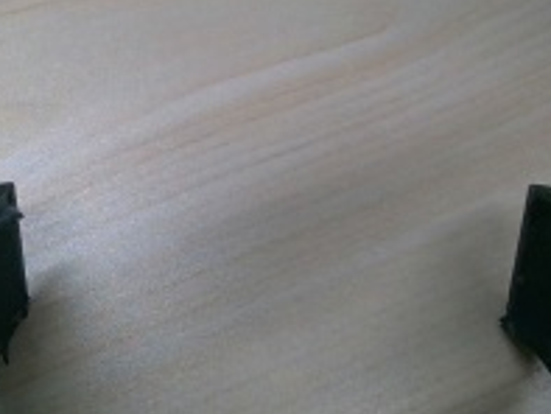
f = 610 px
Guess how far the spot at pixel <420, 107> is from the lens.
Looks like 12 centimetres.
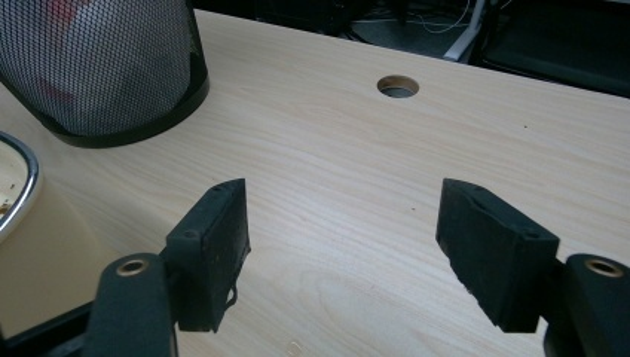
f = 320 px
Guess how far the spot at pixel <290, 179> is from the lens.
Looks like 29 centimetres.
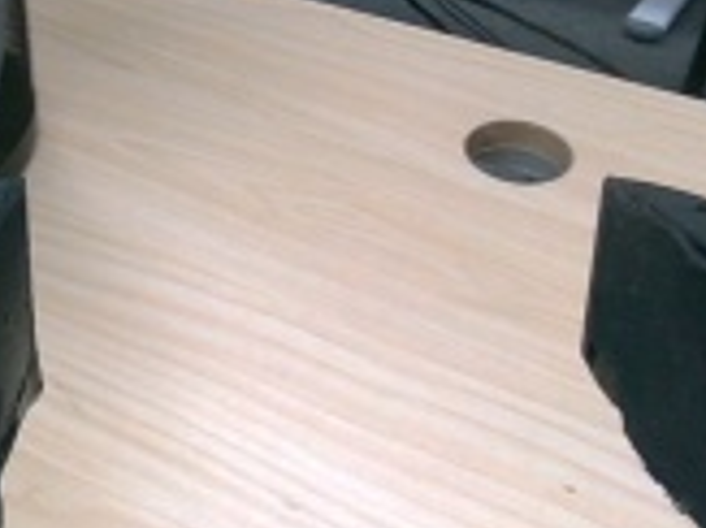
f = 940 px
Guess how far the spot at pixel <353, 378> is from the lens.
Looks like 35 centimetres.
